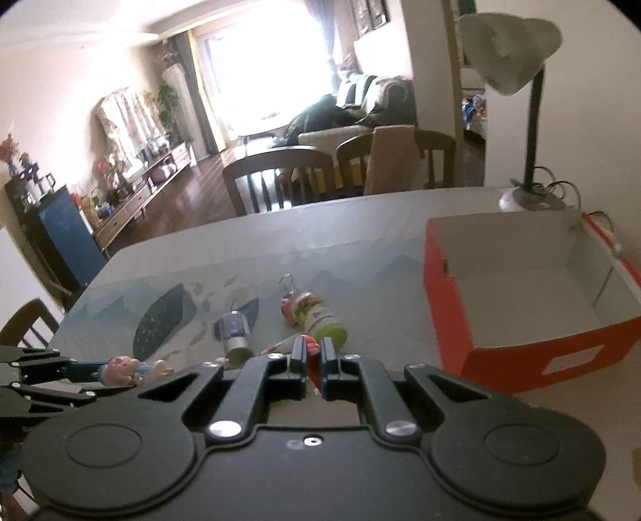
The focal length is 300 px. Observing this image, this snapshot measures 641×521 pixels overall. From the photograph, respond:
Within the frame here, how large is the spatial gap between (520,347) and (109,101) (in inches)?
149.34

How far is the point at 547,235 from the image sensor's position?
0.332m

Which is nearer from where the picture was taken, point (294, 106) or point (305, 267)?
point (305, 267)

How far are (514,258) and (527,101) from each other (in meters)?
0.631

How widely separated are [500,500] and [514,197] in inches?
24.16

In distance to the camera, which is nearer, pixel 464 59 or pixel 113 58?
pixel 113 58

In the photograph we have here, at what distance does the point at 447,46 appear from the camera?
134.0cm

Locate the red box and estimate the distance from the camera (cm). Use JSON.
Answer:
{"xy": [516, 297], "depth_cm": 34.4}

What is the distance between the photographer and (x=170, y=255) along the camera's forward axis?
622mm

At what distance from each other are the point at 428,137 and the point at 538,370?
915 mm

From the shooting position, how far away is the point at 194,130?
3816 mm

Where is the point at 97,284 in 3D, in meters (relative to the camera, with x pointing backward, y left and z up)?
(-0.606, 0.542, -0.019)

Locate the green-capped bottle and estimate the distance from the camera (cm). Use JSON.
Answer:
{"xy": [320, 316], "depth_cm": 34.4}

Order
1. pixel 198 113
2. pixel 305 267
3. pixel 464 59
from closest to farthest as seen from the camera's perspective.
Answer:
pixel 305 267
pixel 464 59
pixel 198 113

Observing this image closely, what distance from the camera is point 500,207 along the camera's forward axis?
0.507 meters

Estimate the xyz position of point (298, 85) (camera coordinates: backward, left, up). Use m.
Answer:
(-3.732, 0.231, 2.789)

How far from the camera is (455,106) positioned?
161.2 centimetres

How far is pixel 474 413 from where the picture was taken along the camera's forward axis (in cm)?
5.7

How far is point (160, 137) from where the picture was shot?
129.32 inches
